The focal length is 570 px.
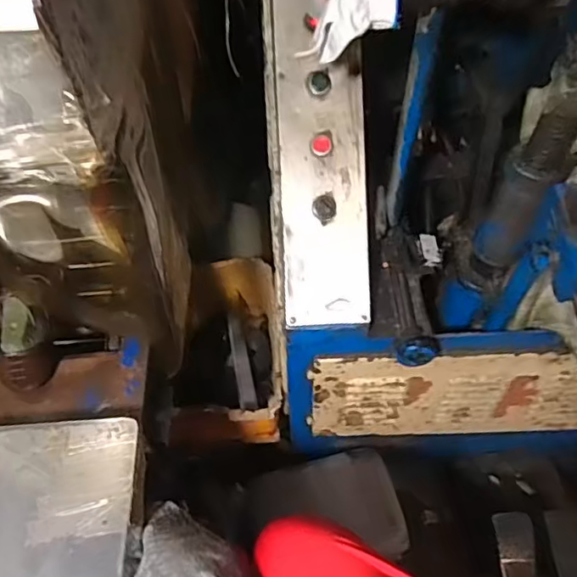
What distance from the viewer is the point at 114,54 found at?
0.555 meters

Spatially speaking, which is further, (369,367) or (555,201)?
(369,367)

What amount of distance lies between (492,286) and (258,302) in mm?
549

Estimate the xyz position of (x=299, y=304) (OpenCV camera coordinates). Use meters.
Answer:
(0.014, 0.026, 0.871)

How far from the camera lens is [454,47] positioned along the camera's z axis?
1032 mm

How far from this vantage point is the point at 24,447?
0.629 m

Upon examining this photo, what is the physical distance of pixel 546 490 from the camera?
129.0 centimetres

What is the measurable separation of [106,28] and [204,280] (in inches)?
29.61

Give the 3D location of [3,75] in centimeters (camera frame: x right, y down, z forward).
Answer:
(-21.9, -16.2, 43.3)

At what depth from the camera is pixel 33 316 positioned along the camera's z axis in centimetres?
73.7

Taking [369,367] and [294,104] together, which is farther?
[369,367]

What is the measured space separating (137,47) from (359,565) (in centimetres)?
59.2

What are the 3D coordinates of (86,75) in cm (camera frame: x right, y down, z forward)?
(-16.8, -17.6, 47.3)

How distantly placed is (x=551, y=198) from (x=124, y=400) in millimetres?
582

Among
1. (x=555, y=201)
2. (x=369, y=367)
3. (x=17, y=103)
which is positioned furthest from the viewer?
(x=369, y=367)

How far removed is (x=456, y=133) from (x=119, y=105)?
85.1 cm

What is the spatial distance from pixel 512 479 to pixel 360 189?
0.817 m

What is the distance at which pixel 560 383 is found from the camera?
102.7 cm

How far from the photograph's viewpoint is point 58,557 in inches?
21.56

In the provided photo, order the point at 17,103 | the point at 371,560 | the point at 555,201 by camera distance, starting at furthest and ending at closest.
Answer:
1. the point at 555,201
2. the point at 371,560
3. the point at 17,103

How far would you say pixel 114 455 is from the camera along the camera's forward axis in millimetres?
615

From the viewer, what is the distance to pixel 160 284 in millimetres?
705

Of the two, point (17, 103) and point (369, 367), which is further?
point (369, 367)
